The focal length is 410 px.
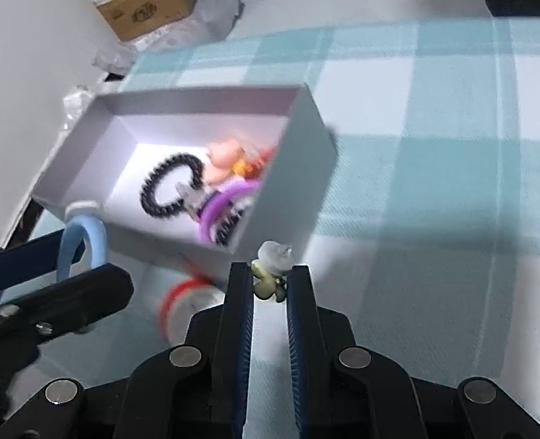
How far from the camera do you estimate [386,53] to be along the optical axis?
0.892 feet

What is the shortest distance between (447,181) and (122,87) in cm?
33.6

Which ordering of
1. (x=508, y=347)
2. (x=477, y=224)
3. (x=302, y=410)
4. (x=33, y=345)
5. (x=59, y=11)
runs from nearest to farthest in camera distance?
(x=302, y=410)
(x=33, y=345)
(x=508, y=347)
(x=477, y=224)
(x=59, y=11)

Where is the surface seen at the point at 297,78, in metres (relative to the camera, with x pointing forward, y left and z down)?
(0.297, -0.021, -0.107)

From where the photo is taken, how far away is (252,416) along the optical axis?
0.183m

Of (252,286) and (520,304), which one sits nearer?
(252,286)

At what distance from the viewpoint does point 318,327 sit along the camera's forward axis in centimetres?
9.1

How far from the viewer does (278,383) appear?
18.8 cm

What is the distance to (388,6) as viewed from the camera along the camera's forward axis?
94.5 cm

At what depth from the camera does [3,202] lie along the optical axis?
3.122 ft

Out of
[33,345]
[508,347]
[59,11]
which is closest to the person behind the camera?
[33,345]

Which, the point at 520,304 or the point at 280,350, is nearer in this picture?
the point at 520,304

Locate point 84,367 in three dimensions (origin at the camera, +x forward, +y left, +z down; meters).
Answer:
(0.235, 0.120, 0.100)

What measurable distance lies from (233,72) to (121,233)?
187 millimetres

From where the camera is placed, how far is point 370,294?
193 mm

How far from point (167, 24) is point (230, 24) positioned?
0.644 ft

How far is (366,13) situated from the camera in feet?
3.151

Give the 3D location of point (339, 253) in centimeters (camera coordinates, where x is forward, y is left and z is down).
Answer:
(21.1, -3.6, 1.8)

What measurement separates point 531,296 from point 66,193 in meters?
0.298

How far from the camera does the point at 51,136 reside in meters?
1.051

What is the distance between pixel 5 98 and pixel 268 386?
3.549 ft

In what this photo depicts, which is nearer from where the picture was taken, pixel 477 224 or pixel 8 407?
pixel 8 407

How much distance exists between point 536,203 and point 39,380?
0.329 m
